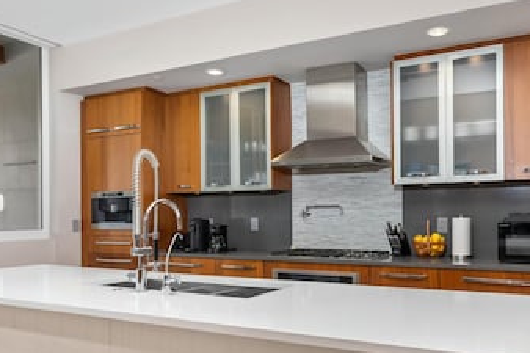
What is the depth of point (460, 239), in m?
3.430
